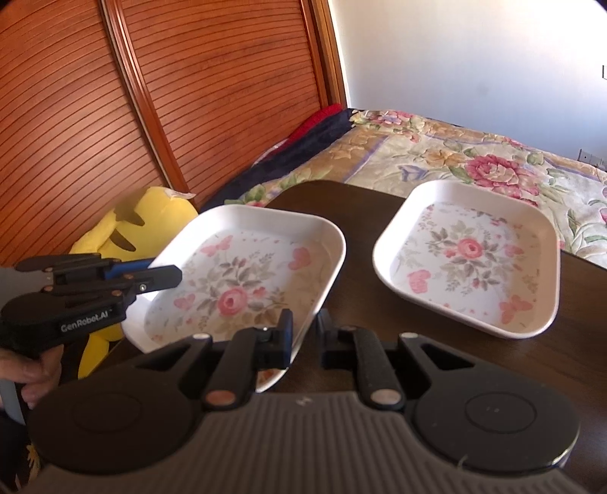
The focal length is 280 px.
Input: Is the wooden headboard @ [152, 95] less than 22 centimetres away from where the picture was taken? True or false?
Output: false
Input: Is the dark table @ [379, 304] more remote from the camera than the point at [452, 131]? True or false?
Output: false
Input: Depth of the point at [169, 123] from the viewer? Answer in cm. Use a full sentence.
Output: The distance between the lens and the point at [169, 123] is 61.3 centimetres.
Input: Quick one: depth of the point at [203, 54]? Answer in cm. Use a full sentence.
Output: In camera coordinates, the point at [203, 54] has a depth of 59.6 centimetres.
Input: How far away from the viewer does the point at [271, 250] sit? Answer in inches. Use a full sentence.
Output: The estimated depth of the point at [271, 250] from the camera is 7.8 inches.
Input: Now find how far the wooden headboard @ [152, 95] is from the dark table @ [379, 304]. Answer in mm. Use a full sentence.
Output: The distance of the dark table @ [379, 304] from the wooden headboard @ [152, 95] is about 696 millimetres.
